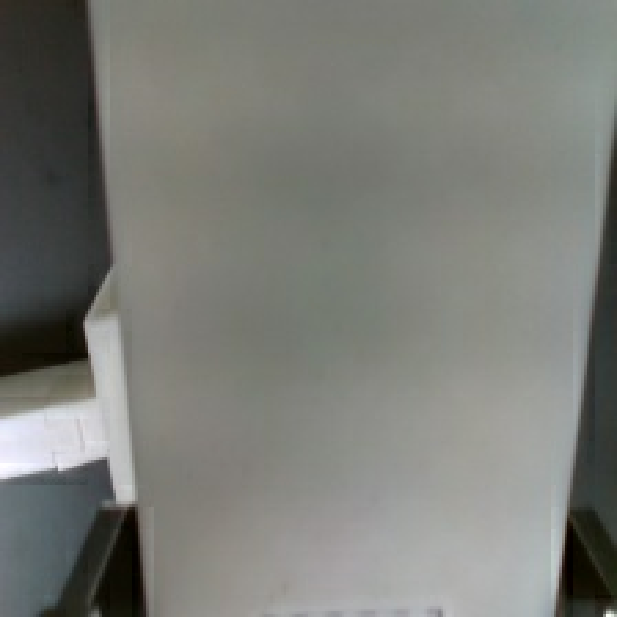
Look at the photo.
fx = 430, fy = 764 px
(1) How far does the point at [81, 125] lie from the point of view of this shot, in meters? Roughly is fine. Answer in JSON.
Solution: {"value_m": 0.22}
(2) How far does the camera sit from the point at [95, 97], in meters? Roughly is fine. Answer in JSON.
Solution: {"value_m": 0.22}
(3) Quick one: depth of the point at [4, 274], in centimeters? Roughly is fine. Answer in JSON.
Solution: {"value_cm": 23}
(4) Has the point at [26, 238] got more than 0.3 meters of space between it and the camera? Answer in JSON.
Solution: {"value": false}
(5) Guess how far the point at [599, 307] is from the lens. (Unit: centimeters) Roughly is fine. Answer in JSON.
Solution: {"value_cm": 26}
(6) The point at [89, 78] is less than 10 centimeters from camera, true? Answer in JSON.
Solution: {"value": false}
